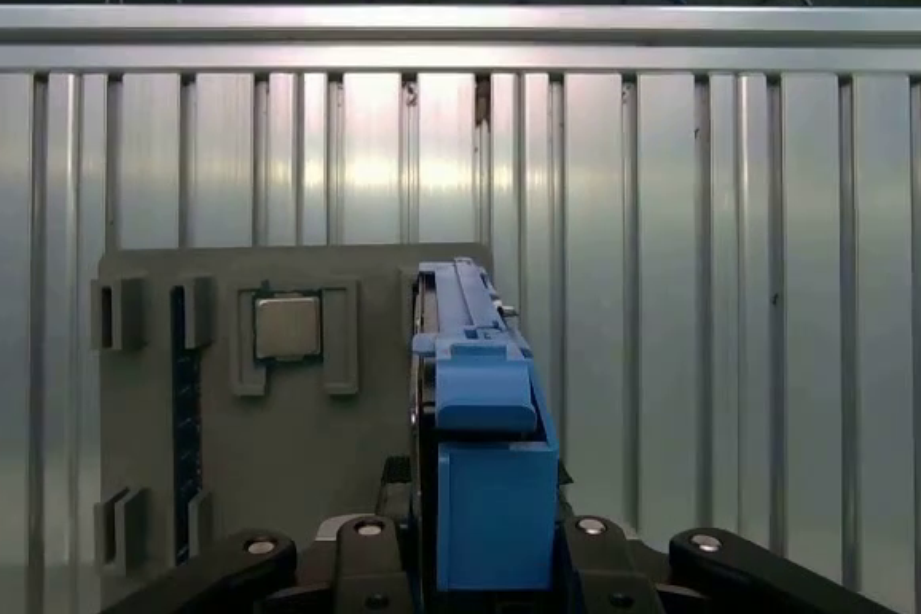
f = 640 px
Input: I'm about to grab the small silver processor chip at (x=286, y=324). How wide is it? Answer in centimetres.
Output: about 3.2 centimetres
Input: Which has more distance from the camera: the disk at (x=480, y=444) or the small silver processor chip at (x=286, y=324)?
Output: the small silver processor chip
